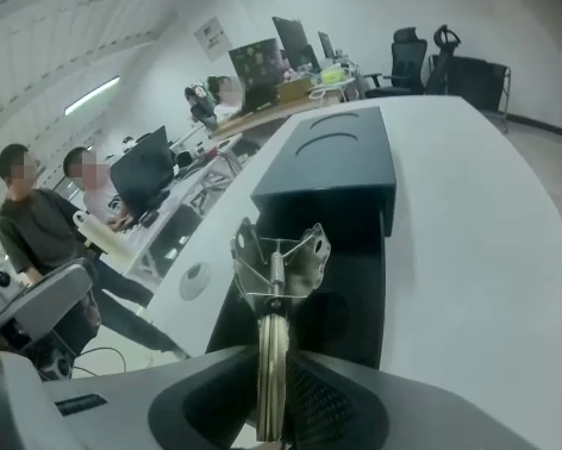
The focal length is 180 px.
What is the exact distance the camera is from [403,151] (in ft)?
1.061

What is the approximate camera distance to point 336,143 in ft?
0.823

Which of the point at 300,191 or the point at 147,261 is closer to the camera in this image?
the point at 300,191

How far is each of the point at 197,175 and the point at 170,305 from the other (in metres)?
0.622

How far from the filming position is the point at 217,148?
0.892m

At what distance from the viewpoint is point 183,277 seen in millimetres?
289

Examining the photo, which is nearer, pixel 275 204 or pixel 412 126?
pixel 275 204

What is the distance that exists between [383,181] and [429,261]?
0.344ft

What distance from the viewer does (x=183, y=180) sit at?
779 millimetres

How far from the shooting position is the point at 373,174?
17.6cm

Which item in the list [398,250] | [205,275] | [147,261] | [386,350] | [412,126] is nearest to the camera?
[386,350]

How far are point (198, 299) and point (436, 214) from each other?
1.194 ft

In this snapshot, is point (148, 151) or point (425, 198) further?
point (148, 151)

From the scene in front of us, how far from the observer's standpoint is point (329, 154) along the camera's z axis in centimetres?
23.4

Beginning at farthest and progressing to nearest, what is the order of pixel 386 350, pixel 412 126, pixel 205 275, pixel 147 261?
pixel 147 261
pixel 412 126
pixel 205 275
pixel 386 350

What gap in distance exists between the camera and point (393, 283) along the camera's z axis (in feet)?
0.553

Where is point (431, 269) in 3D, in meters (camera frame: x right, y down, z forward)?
(0.166, 0.043, 0.162)

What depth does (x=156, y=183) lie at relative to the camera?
0.826 m

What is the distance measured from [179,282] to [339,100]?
1.269 meters

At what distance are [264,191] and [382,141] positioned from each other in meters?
0.172

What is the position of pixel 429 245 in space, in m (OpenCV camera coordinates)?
(0.176, 0.019, 0.181)

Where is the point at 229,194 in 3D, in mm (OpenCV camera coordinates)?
(-129, -78, 445)

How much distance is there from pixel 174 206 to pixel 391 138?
0.710 m
